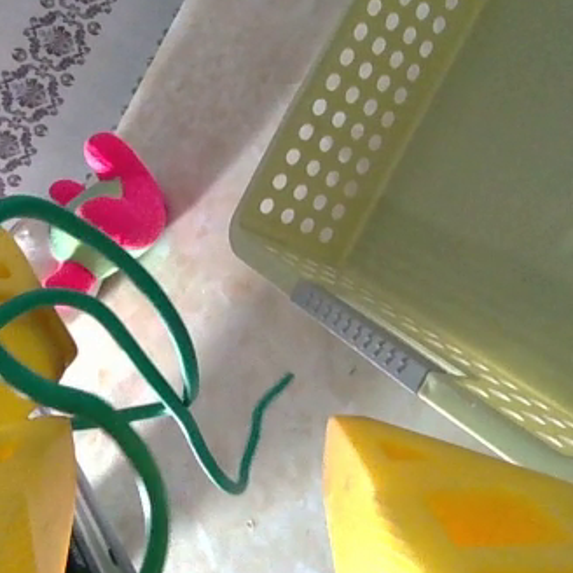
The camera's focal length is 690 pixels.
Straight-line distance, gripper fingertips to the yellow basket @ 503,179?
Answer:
11.7 inches.
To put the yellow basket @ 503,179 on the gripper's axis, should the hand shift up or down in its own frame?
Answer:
Down.
